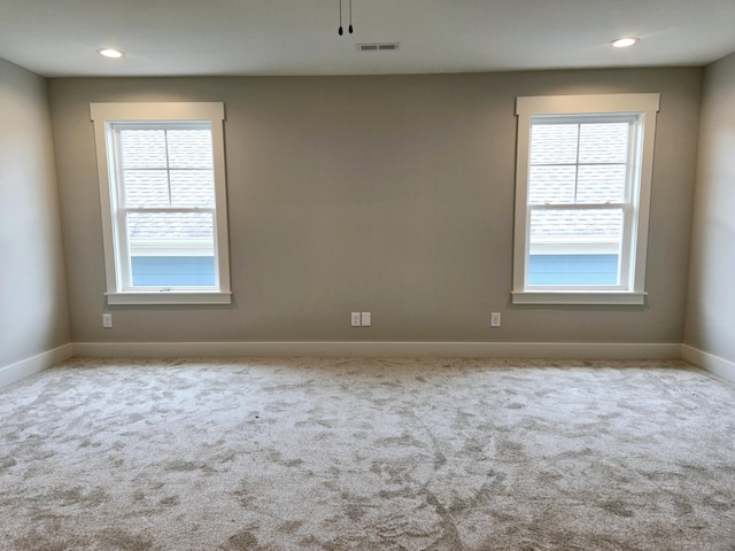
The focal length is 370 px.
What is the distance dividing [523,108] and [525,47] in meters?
0.56

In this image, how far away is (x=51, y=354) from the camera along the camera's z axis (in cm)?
330

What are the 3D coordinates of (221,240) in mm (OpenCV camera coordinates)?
(-1360, -325, 3441)

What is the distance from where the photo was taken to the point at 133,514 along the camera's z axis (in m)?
1.54

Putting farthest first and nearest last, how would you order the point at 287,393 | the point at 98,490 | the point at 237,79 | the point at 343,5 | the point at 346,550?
the point at 237,79 > the point at 287,393 > the point at 343,5 > the point at 98,490 > the point at 346,550

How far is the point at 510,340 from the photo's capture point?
348 cm

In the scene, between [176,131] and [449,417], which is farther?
[176,131]

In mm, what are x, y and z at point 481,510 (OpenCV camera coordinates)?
(481, 988, 1559)

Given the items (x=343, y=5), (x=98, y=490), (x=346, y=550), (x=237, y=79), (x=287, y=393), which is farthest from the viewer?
(x=237, y=79)

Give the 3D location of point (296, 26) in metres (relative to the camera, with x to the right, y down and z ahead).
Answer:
(-0.47, -1.65, 2.45)

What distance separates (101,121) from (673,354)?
557 cm

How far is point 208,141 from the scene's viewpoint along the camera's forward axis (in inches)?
134

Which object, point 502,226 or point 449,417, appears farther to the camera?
point 502,226

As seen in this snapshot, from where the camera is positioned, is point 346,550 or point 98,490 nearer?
point 346,550

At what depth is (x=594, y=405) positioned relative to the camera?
2.50 metres

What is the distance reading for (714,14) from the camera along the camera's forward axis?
2.31 m

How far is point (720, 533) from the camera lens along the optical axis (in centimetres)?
143

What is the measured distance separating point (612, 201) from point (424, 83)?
2.00 meters

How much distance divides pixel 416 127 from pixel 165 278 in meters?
2.74

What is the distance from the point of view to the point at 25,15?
2.28 m

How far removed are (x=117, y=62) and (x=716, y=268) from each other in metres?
5.14

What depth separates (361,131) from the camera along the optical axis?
3.33m

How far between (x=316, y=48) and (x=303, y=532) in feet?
9.84
